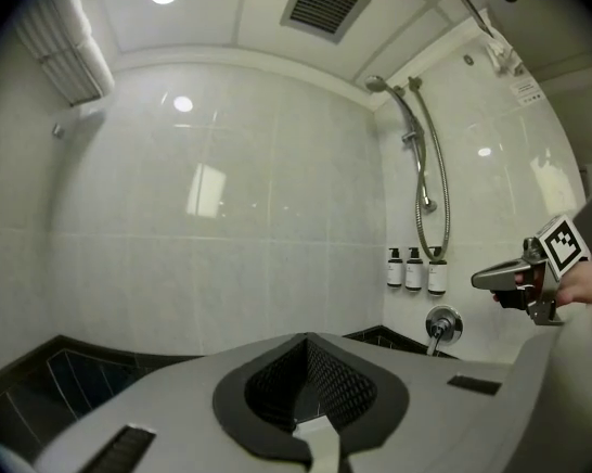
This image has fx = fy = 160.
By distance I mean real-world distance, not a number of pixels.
<question>I want to know how far the spot at pixel [261, 275] is from the spot at pixel [270, 166]. Roughly is fine. Answer in a sentence.</question>
<answer>A string stretched from the spot at pixel [261, 275] to the spot at pixel [270, 166] would measure 38 centimeters.</answer>
<question>Is it the spot at pixel [204, 193] or the spot at pixel [270, 166] that's farther from the camera? Answer in a sentence.</question>
<answer>Of the two, the spot at pixel [204, 193] and the spot at pixel [270, 166], the farther is the spot at pixel [270, 166].</answer>
<question>So how far away from us is the spot at pixel [342, 114] in this picture? Roughly is fine. Answer in a sentence.</question>
<answer>The spot at pixel [342, 114] sits 72 centimeters from the camera.</answer>
